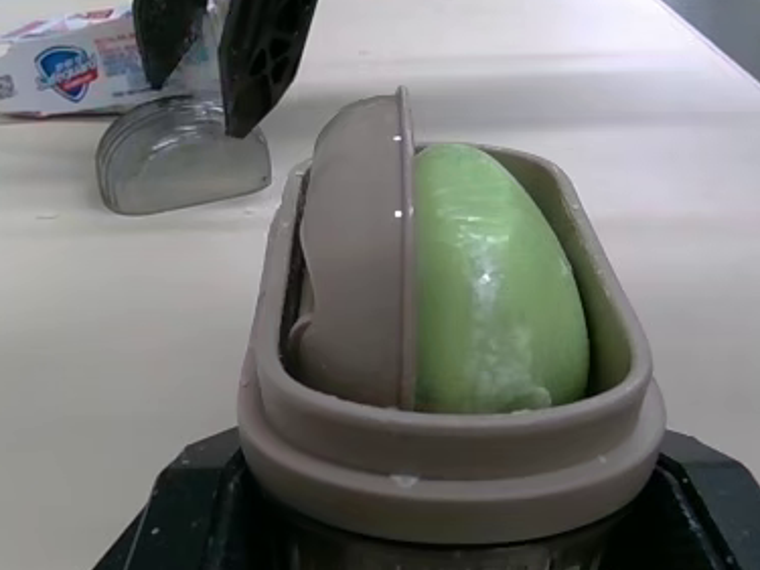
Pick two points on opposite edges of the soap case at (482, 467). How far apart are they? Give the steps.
Actual span ≈ 3.7 cm
Endpoints: (241, 419), (630, 497)
Apparent span = √((630 - 241)² + (497 - 419)²) = 397 px
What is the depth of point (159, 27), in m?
0.312
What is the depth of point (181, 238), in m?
0.291
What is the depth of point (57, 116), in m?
0.392
